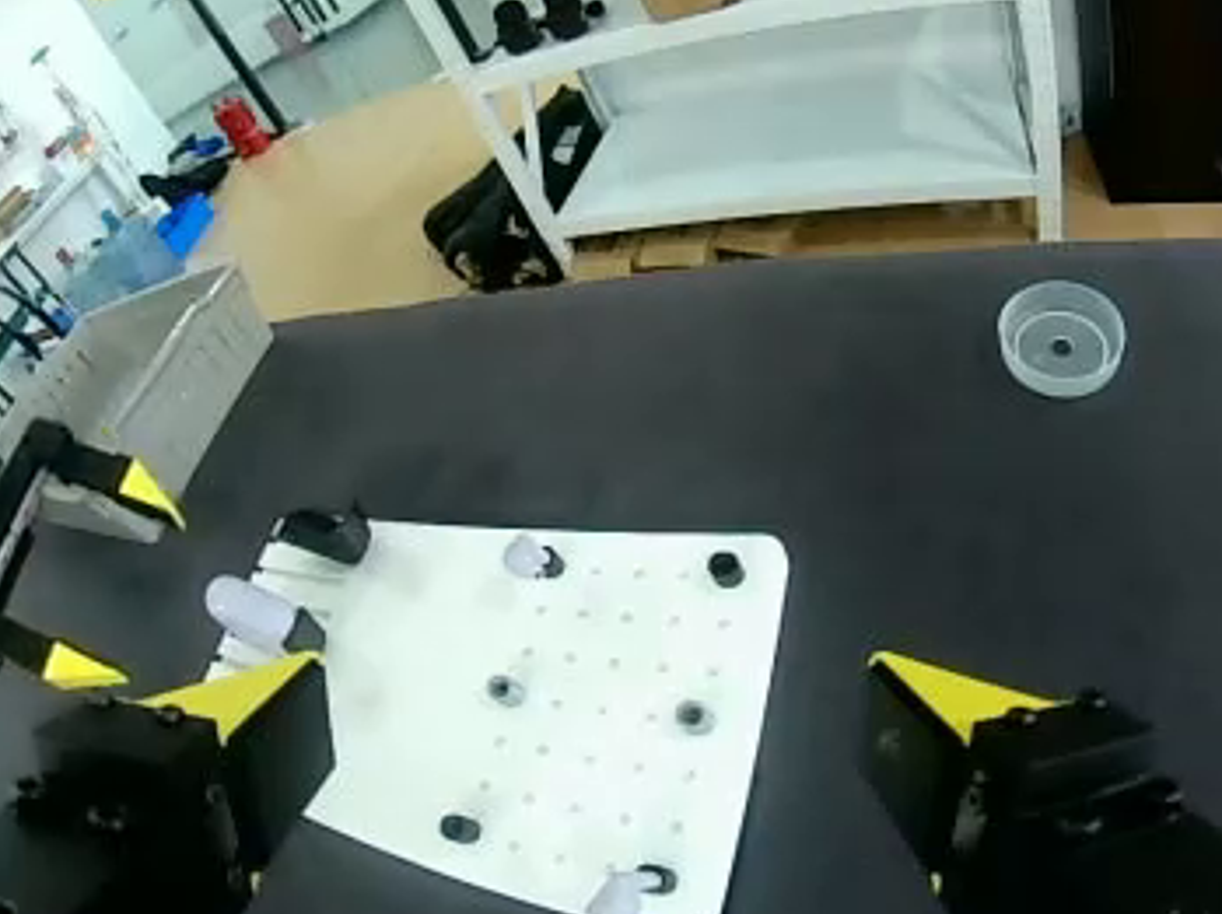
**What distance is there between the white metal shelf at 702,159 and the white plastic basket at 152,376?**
approximately 56.5 in

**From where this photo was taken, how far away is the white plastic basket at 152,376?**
approximately 18.3 in

